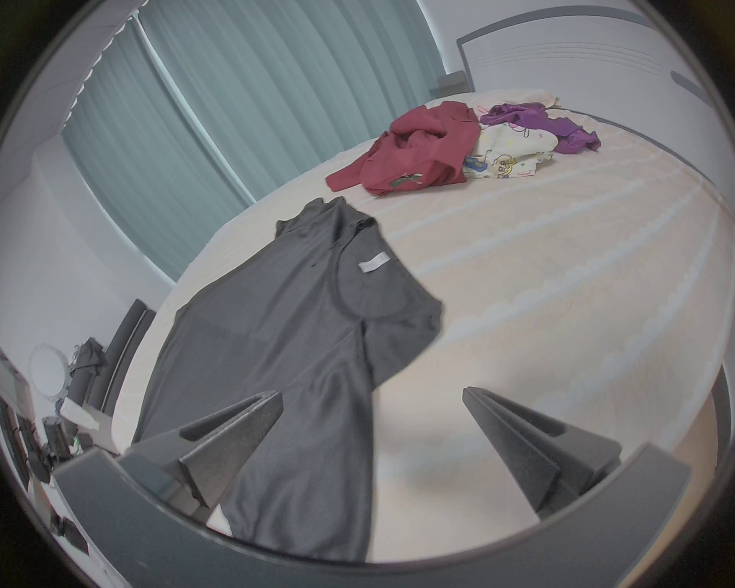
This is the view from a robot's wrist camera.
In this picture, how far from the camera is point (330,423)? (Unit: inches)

5.0

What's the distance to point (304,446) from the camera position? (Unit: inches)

4.8

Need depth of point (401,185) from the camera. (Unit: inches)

11.5

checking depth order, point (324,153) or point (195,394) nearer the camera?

point (195,394)

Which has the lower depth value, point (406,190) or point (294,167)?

point (406,190)

